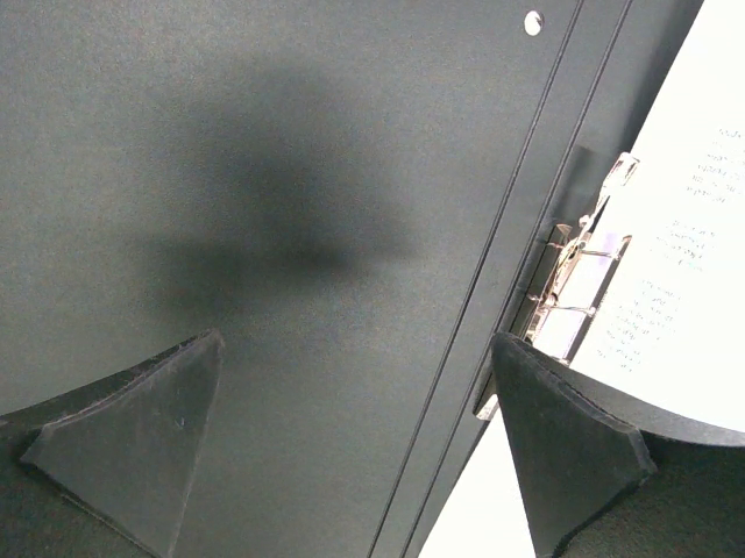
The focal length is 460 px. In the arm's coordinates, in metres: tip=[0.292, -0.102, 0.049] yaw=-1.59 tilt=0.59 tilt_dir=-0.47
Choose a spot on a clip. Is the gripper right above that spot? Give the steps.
Clip: pixel (570, 302)
Where the gripper would land: (334, 303)
Offset right in the image ≈ 0.100 m
Offset up in the image ≈ -0.005 m
Image right, in the arm's axes = (cos(yaw), sin(yaw)) = (cos(-1.59), sin(-1.59)) = (-0.019, -1.000)
Image up, in the arm's axes = (-sin(yaw), cos(yaw)) = (1.000, -0.019)
Move = offset right · image right + offset up · image up = 0.100 · (-0.019, -1.000) + (-0.005) · (1.000, -0.019) = (-0.007, -0.100) m
Target = tip + move = (0.292, -0.102) + (-0.007, -0.100) = (0.285, -0.202) m
Length of the move = √((-0.007)² + (-0.100)²) = 0.100 m
Lined up (within 0.02 m)? 0.100 ≥ 0.02, so no
